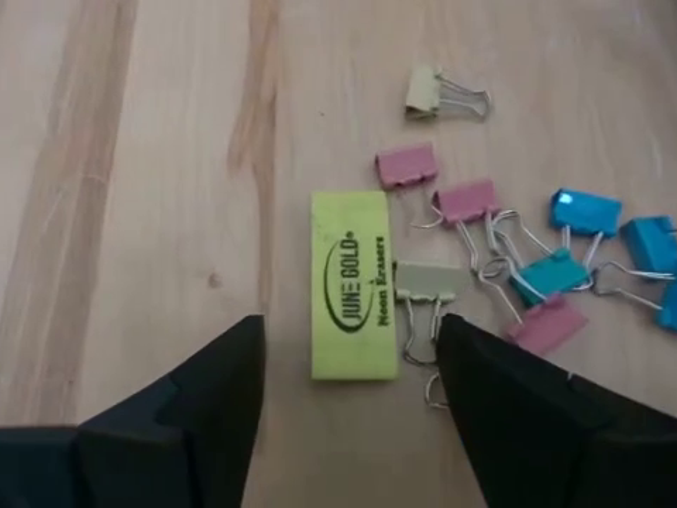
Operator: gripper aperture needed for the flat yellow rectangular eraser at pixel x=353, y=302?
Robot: approximately 2.1 cm
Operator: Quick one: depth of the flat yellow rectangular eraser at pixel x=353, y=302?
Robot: approximately 11.4 cm
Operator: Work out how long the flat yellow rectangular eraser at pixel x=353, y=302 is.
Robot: approximately 4.9 cm
